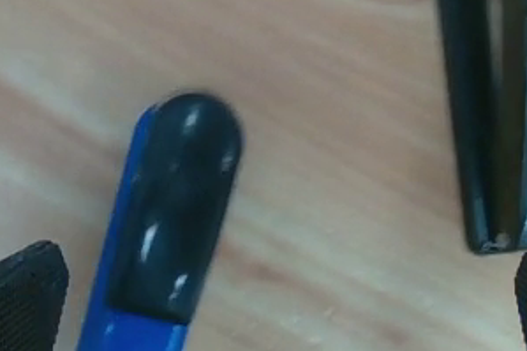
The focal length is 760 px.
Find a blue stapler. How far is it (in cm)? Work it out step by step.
Pixel: (140, 330)
Endpoints: (85, 317), (183, 345)
Size in pixels = √((183 - 85)² + (345 - 317)²) = 102 px
Real size ≈ 2.9 cm
Depth = focal length × real size / size in pixels = 760 × 2.9 / 102 = 21.6 cm
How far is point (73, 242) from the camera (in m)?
0.26
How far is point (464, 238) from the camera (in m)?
0.29
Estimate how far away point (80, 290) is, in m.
0.26
